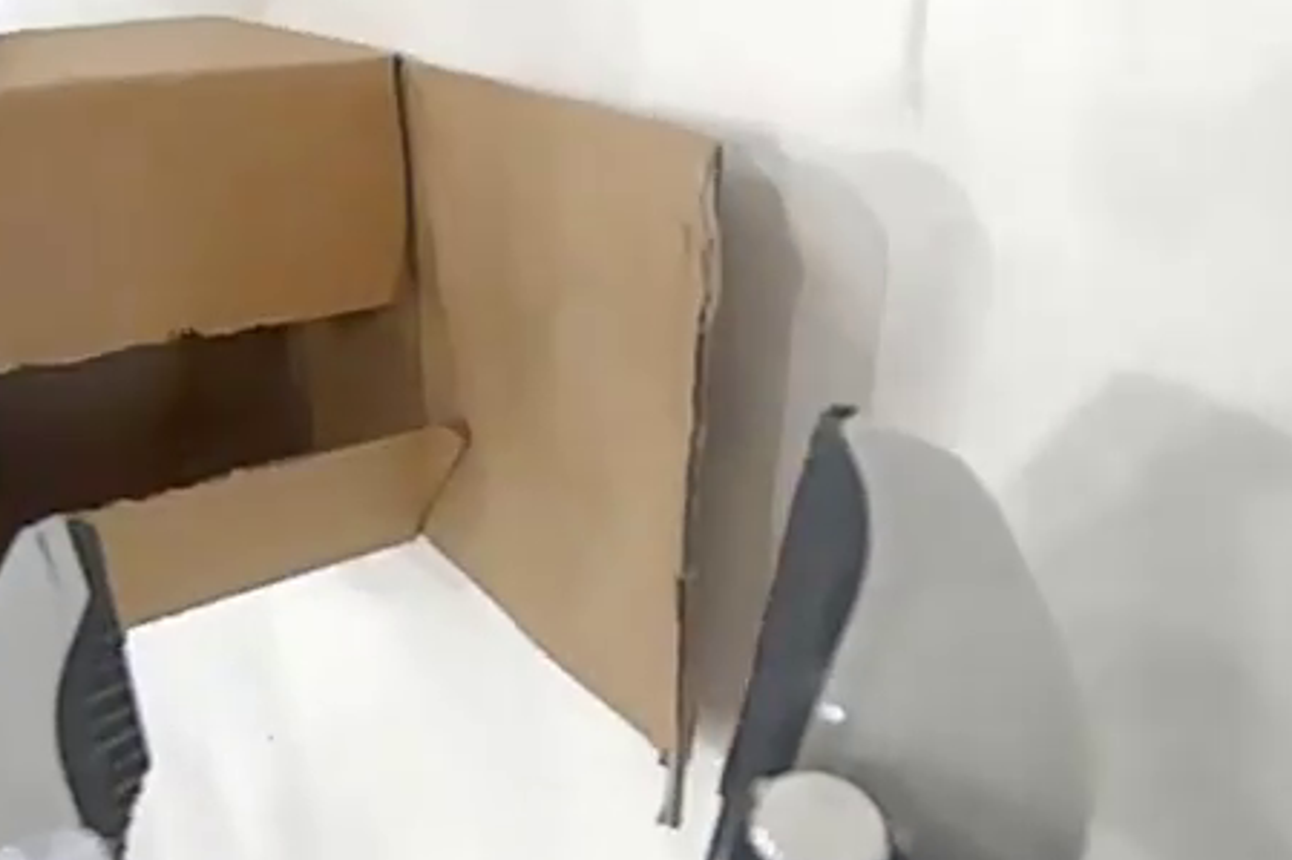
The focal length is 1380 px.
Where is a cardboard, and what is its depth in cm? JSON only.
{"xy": [266, 306], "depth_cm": 20.6}
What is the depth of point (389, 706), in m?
0.28
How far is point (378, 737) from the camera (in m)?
0.29
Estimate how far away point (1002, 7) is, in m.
0.12
